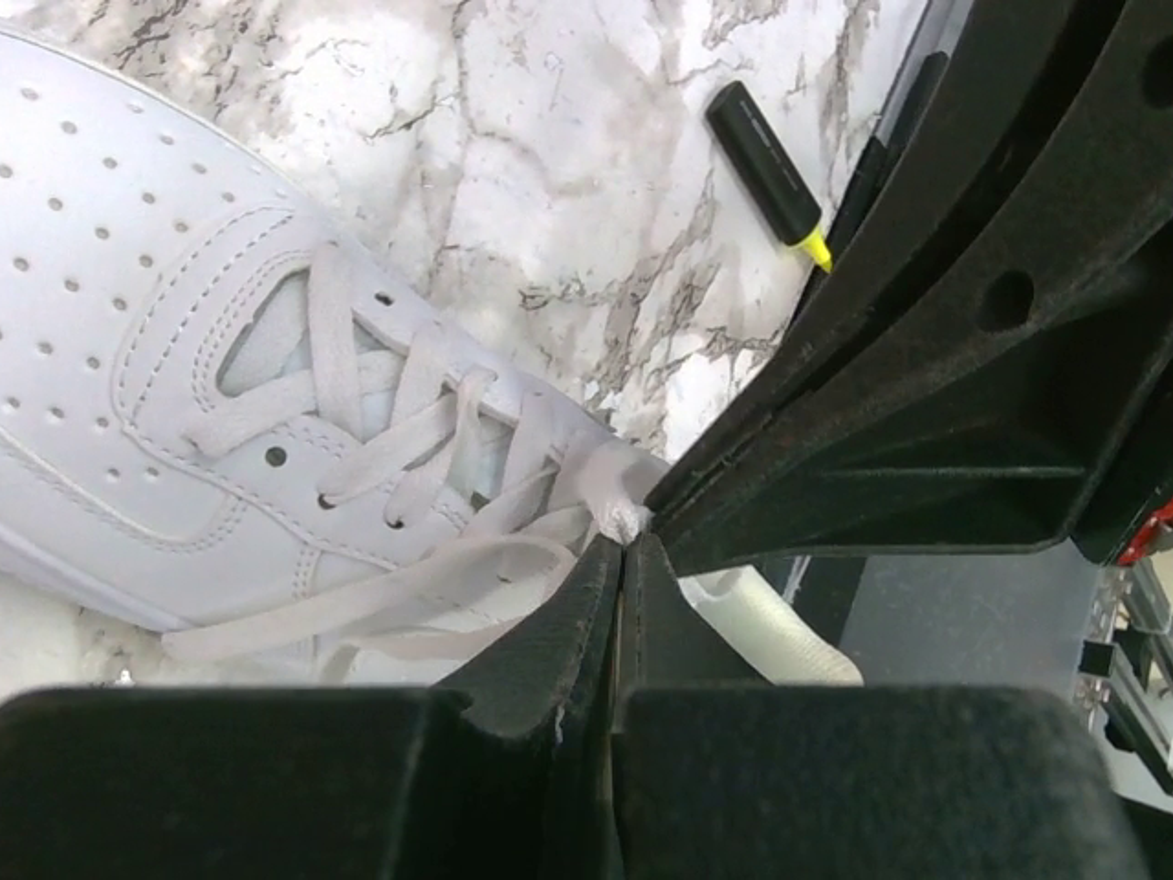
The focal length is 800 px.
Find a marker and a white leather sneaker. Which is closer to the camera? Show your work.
Marker: at (746, 138), depth ≈ 34.5 cm
White leather sneaker: at (202, 429), depth ≈ 14.7 cm
Depths: 14.7 < 34.5
Closer to the camera: white leather sneaker
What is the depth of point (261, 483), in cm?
15.6
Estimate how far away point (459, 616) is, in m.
0.17
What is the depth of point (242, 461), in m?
0.15
